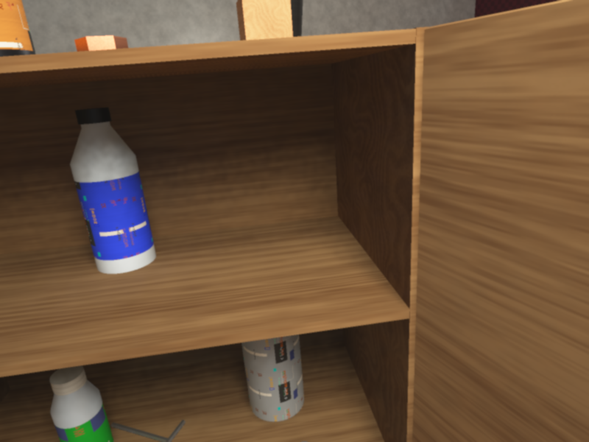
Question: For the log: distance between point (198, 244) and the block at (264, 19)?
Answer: 275 mm.

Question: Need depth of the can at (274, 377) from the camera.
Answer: 438 mm.

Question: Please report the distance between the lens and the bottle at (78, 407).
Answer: 391 mm.

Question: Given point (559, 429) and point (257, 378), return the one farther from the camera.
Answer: Point (257, 378).

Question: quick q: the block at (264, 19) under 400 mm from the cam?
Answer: Yes.

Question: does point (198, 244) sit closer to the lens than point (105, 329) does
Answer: No.

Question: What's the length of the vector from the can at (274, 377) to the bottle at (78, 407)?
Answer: 195 mm.

